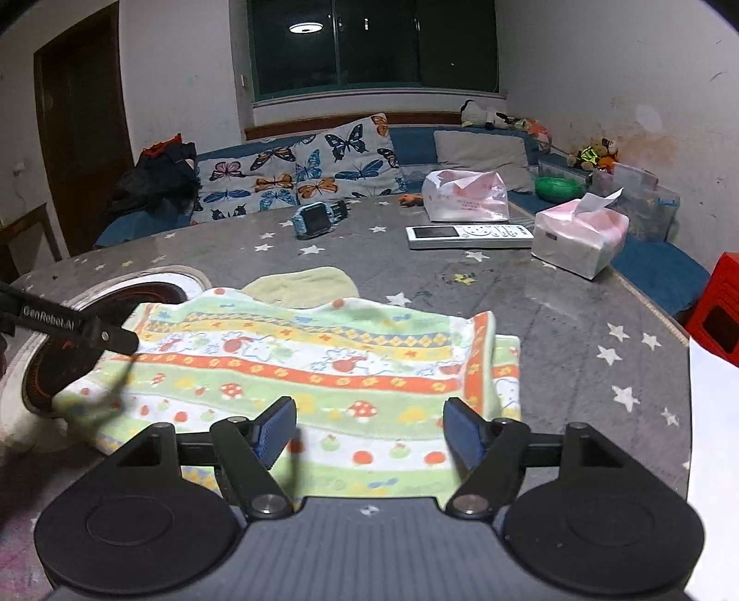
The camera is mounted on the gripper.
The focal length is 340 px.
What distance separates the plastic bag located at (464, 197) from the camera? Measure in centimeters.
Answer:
Close to 45.2 cm.
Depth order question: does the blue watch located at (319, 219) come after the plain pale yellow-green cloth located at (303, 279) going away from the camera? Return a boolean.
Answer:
True
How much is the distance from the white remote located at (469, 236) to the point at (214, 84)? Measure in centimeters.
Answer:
It's about 212.4 cm.
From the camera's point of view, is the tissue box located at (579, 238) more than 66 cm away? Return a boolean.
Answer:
False
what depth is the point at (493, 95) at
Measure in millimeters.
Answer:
That's 2380 mm.
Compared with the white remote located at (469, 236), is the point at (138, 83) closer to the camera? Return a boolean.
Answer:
False
